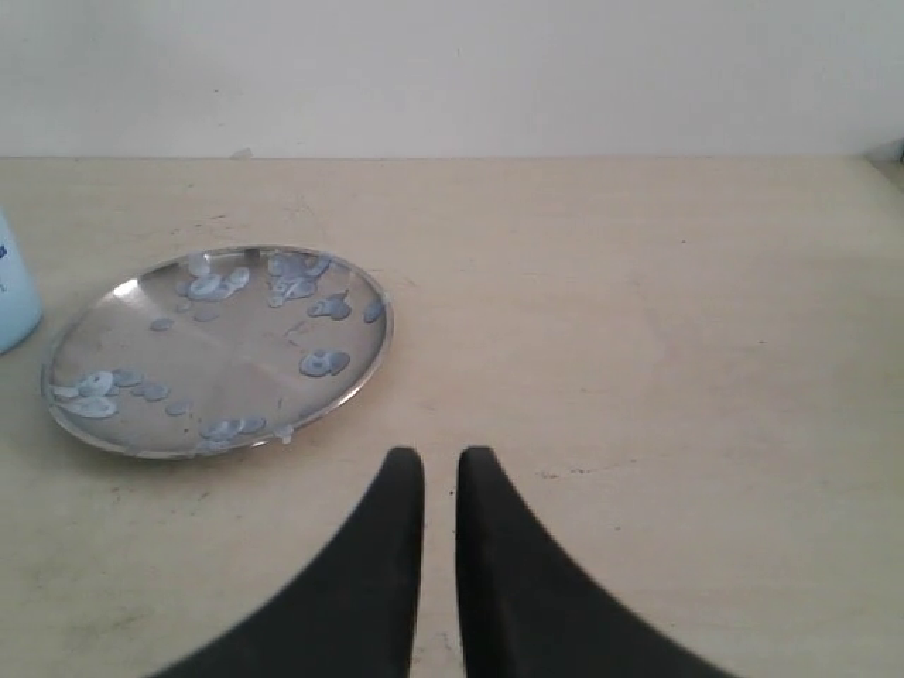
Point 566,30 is 11.9 cm above the table.
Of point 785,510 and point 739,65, point 739,65 is higher.
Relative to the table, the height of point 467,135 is 2.4 cm.
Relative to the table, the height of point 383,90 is 6.9 cm.
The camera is 26.8 cm above the table.
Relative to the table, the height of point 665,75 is 7.8 cm.
